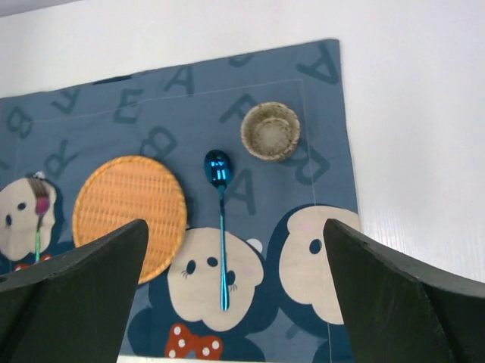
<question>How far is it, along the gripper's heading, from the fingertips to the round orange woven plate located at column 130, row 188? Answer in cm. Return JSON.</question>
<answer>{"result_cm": 19}</answer>
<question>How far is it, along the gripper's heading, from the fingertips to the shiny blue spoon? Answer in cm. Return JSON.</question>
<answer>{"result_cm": 18}</answer>
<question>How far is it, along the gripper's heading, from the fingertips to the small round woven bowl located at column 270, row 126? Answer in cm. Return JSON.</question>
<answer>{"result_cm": 23}</answer>
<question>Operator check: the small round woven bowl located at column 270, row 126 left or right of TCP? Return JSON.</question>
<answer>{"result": "right"}</answer>
